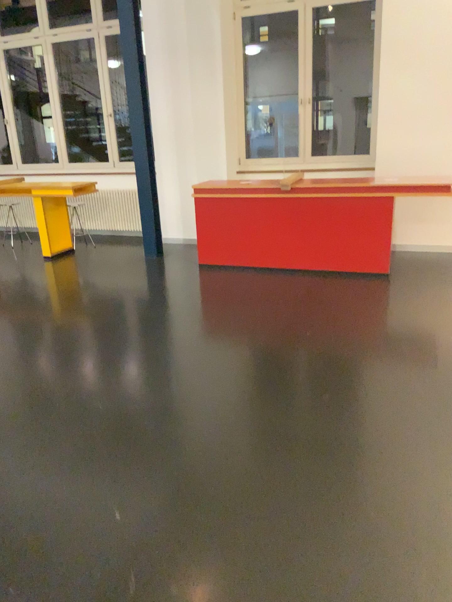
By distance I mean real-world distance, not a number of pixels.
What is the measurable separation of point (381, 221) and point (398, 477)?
10.1 ft

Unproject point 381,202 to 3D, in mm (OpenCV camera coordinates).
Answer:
(1454, -857, 4645)

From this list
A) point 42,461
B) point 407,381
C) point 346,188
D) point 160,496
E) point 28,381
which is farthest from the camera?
point 346,188

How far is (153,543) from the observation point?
1.84m

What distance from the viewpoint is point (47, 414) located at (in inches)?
108

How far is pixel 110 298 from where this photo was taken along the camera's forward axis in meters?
4.51

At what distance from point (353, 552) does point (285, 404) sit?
101 centimetres

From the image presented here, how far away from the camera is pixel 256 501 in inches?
79.8

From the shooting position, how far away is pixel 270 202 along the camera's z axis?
16.3ft

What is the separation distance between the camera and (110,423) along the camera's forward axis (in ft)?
8.59

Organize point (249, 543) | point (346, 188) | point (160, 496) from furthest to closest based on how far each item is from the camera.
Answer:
point (346, 188), point (160, 496), point (249, 543)

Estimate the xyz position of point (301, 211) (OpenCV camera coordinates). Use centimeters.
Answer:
(76, -82, 495)

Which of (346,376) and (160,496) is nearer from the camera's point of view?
(160,496)

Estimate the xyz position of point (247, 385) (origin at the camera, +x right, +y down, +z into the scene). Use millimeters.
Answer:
(130, 536, 2930)

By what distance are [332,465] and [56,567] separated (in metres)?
1.17

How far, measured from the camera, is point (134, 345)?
11.7ft

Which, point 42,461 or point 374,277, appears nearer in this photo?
point 42,461

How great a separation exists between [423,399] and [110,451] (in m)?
1.65

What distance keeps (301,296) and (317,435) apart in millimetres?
2064

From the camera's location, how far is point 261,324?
3805 mm

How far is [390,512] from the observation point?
6.33 feet

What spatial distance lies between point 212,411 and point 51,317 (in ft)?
6.73

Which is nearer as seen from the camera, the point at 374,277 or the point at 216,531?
the point at 216,531
